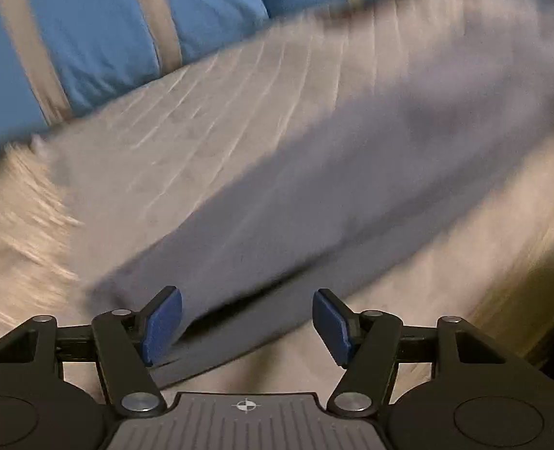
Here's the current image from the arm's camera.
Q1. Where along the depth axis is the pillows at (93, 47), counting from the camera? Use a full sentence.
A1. In camera coordinates, the pillows at (93, 47) has a depth of 436 millimetres.

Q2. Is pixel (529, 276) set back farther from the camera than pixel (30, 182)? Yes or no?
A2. no

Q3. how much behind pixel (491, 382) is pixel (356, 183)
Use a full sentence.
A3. Seen from the camera, pixel (356, 183) lies further off than pixel (491, 382) by about 176 millimetres.

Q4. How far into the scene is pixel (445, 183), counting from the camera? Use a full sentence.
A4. The estimated depth of pixel (445, 183) from the camera is 233 millimetres.

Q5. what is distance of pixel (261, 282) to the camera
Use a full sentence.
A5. In camera coordinates, pixel (261, 282) has a depth of 211 millimetres.

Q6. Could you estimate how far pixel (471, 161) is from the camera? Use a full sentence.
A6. Looking through the camera, pixel (471, 161) is about 240 millimetres away.

